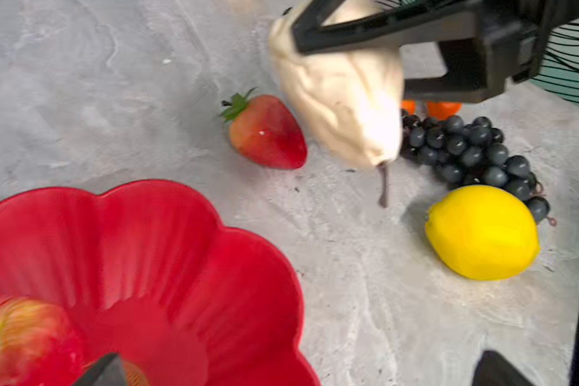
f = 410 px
**How far laterally do the gripper fingers have to travel to be aligned with the fruit bowl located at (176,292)? [millimetres] A rough figure will do.**
left 82 mm

**Please identify which of the strawberry located at (268,141) and the red apple is closest to the gripper fingertips.**
the red apple

**How far back from the lens is the fruit bowl? [millimetres] A rough figure will do.**
283 mm

